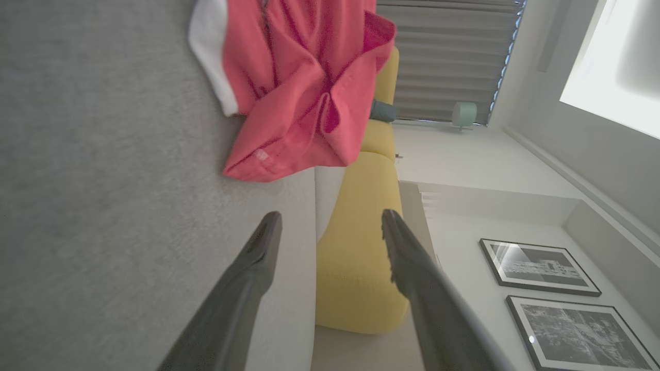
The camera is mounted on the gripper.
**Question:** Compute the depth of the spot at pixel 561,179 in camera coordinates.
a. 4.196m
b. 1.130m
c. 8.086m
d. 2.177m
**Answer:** d

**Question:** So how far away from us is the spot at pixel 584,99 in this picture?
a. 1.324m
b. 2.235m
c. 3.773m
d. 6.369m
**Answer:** b

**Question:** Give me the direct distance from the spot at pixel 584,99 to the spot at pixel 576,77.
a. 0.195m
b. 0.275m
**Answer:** b

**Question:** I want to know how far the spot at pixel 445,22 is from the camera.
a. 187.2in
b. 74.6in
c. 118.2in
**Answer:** c

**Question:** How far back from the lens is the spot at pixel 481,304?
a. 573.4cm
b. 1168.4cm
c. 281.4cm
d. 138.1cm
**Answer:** d

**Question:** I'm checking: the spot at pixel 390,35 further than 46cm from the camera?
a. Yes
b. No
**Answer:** b

